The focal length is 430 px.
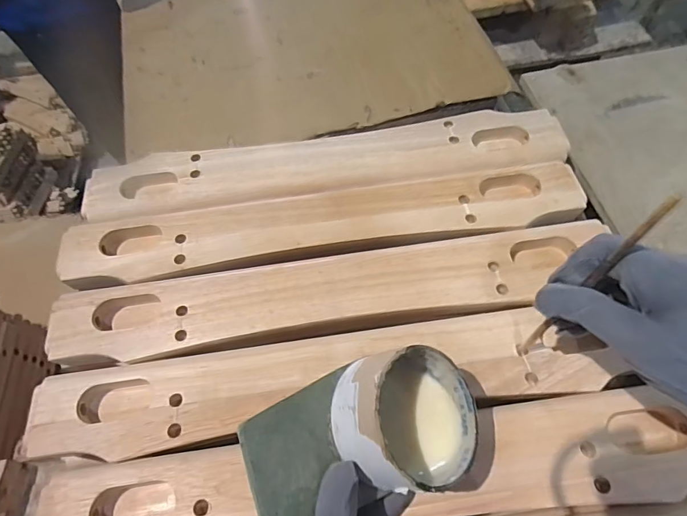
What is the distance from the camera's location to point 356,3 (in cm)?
89.4

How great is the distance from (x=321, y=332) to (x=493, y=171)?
23.7 centimetres

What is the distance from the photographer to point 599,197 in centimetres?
46.4

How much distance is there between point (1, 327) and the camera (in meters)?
0.513

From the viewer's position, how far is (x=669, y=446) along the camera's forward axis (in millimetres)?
324

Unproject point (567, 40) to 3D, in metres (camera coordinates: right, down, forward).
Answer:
(0.514, -0.501, 1.016)

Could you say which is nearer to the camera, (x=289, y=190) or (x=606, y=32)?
(x=289, y=190)

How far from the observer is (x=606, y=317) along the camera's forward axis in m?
0.240

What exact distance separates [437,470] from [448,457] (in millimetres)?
11

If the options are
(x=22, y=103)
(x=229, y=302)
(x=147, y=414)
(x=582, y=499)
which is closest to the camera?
(x=582, y=499)

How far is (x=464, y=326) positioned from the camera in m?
0.353

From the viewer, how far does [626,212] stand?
0.449 m

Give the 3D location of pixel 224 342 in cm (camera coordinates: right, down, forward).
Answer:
(-9.9, 7.0, 35.2)

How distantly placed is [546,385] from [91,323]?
14.61 inches

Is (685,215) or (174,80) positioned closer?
(685,215)

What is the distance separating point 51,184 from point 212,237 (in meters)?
1.633

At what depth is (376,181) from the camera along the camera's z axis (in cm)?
42.8

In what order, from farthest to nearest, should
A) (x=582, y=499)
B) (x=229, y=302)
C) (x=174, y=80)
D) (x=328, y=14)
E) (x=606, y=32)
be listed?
1. (x=606, y=32)
2. (x=328, y=14)
3. (x=174, y=80)
4. (x=229, y=302)
5. (x=582, y=499)

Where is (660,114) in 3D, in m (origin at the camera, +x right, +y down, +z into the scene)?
(0.371, -0.169, 0.523)

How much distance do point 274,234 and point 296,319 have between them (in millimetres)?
88

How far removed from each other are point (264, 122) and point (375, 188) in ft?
1.251

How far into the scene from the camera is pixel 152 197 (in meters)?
0.439

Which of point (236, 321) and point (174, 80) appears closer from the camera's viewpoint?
point (236, 321)
